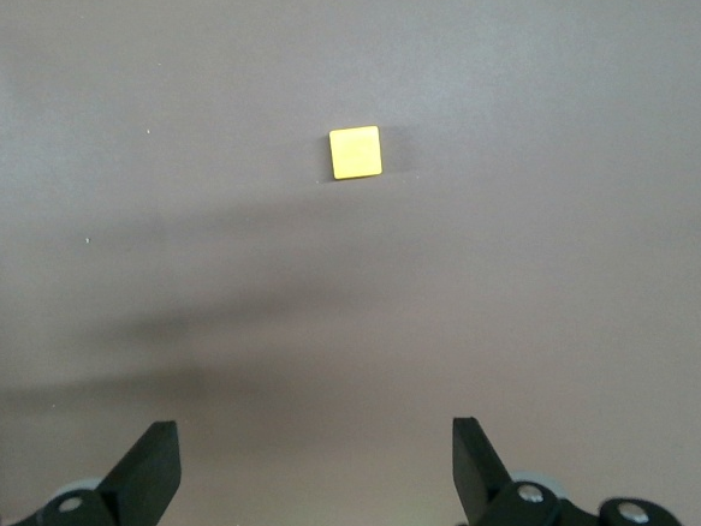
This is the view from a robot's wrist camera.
(1) Where along the depth axis is the point at [287, 51], counting from the camera (cm)? Digits only.
Solution: 49.7
(2) I'd like the distance from the camera to the point at [517, 406]. Use cm. Digits only.
Solution: 60.0
(3) Say whether the point at [39, 405] sits closer to the lens than the point at [596, 199] does. (yes/no)
Solution: No
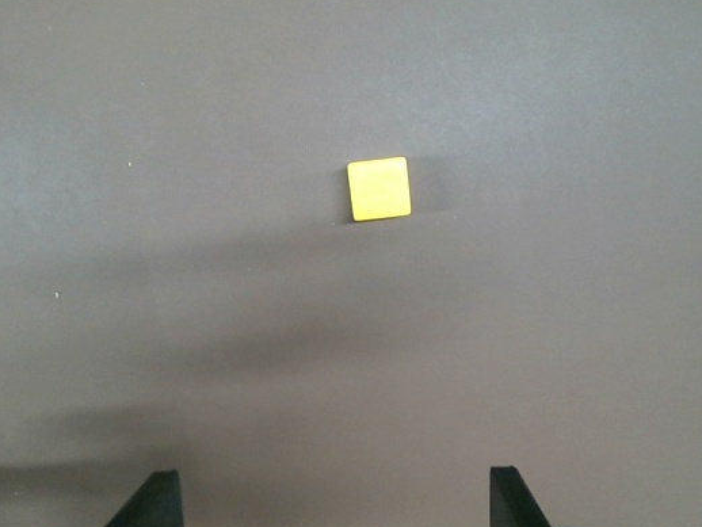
(4) Where along the depth axis is the point at [191, 218], counting from the camera (cm)? Digits only.
Solution: 50.8
(5) I'd like the distance from the camera to the point at [195, 132]. Use cm. Digits only.
Solution: 49.4
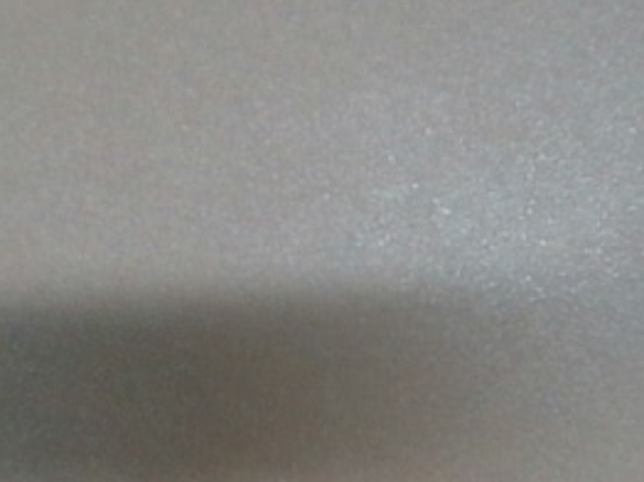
(6) Where along the depth axis is the point at [350, 370], counting from the camera (cm)? Digits only.
Solution: 14.8
(7) I'd like the distance from the camera to the point at [605, 200]. Use cm. Digits only.
Solution: 14.8
